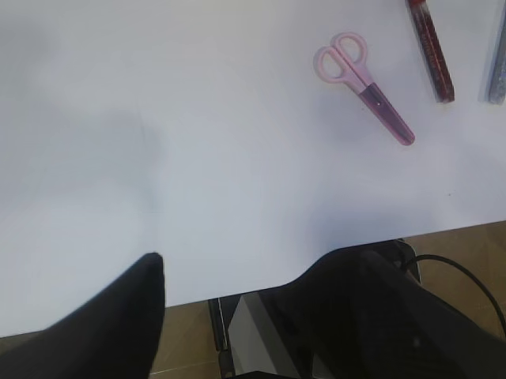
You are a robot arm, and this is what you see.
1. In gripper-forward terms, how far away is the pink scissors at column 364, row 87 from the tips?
278 mm
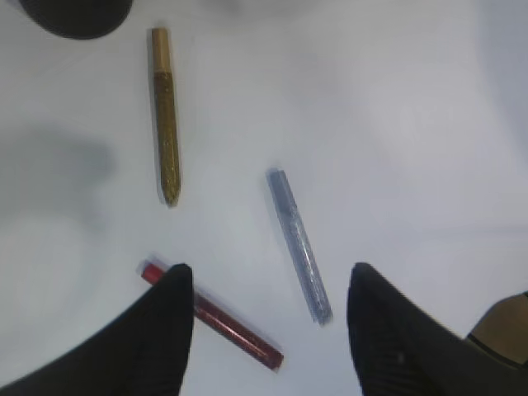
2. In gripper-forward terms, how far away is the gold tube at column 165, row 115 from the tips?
197 mm
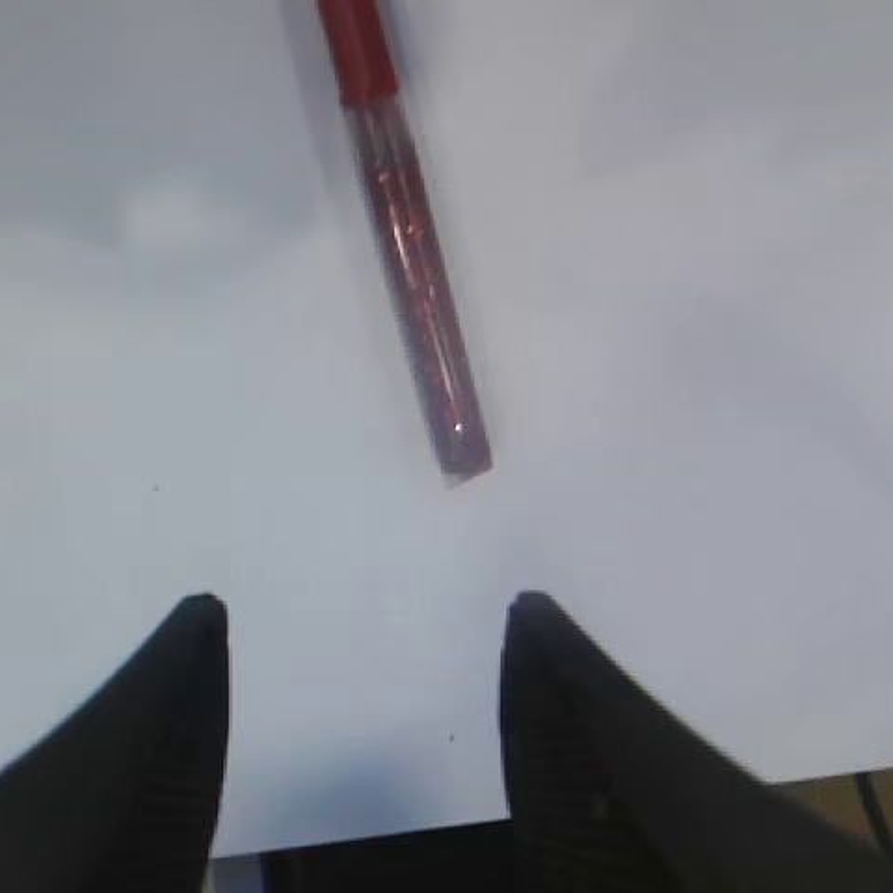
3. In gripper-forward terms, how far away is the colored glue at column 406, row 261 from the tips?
119 mm
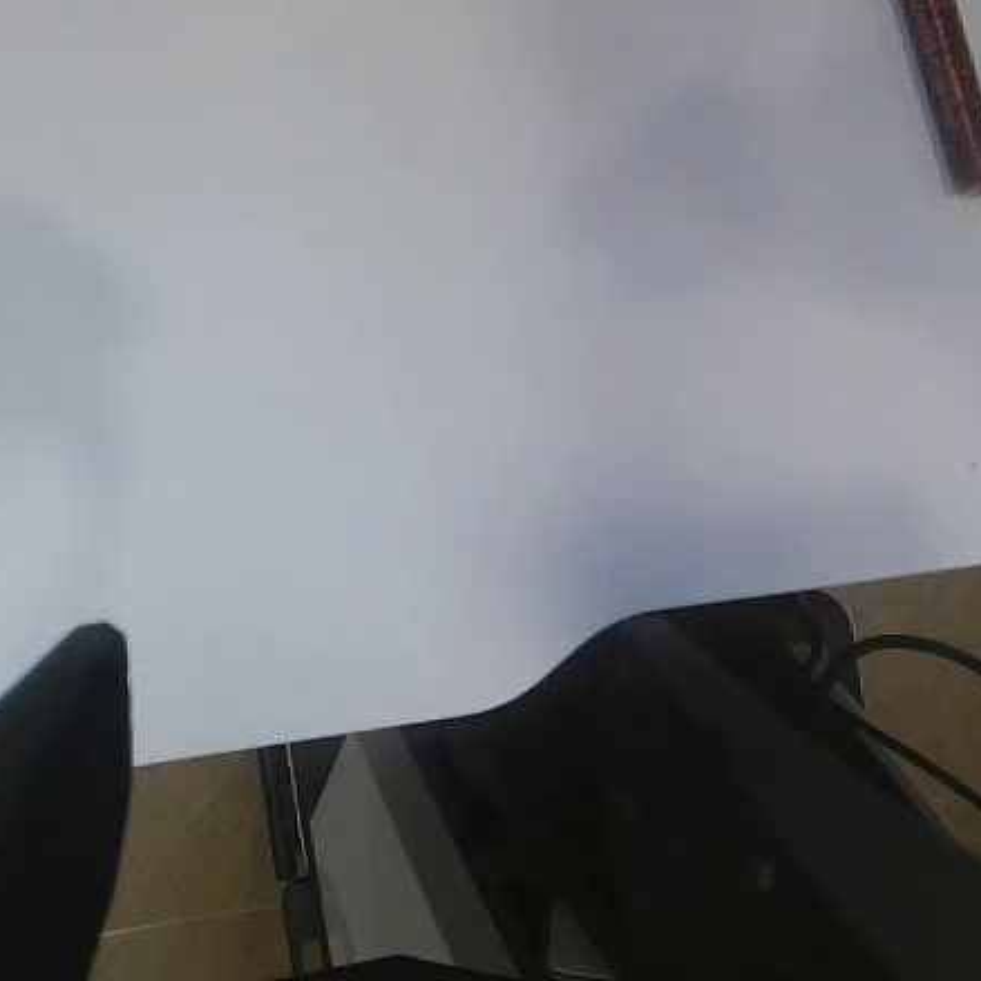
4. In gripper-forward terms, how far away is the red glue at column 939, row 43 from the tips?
279 mm
